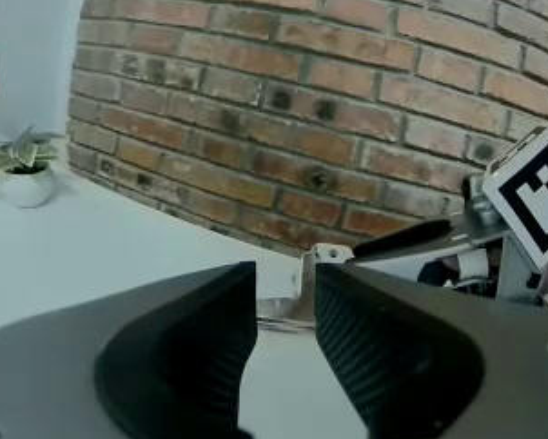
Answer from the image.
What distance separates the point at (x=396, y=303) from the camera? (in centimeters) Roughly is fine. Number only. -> 7
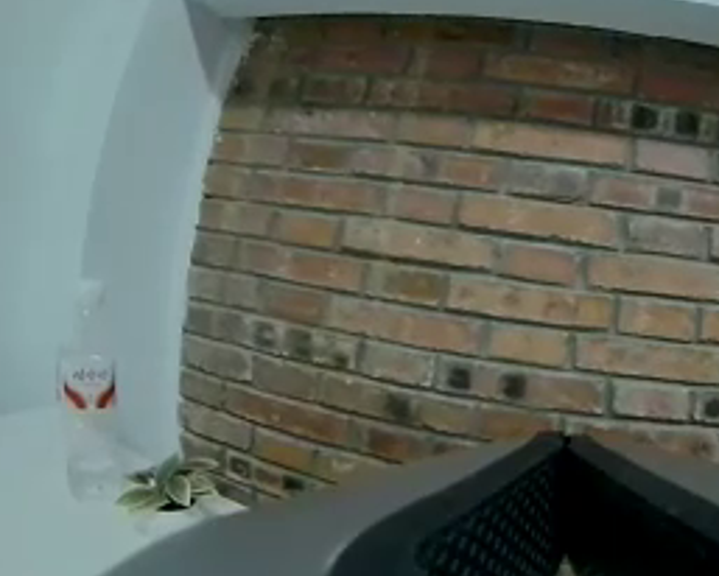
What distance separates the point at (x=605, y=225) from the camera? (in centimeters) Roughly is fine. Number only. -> 49
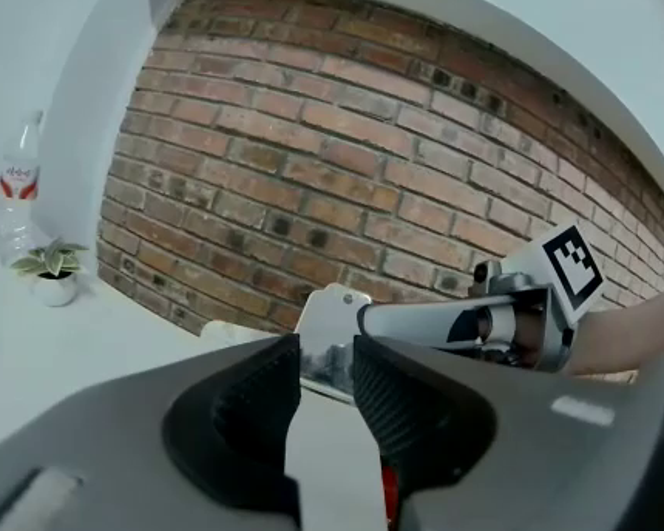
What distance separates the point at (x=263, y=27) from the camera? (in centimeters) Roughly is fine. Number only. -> 34
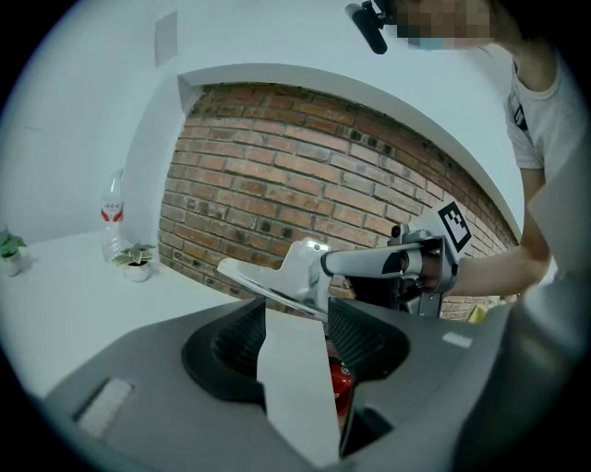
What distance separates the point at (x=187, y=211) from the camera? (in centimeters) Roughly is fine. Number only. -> 46
